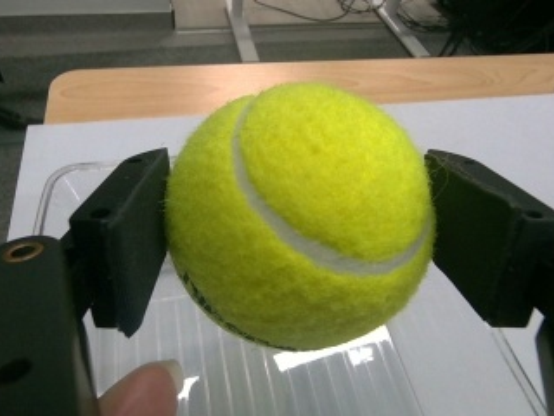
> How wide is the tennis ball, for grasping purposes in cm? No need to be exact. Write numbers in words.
six centimetres
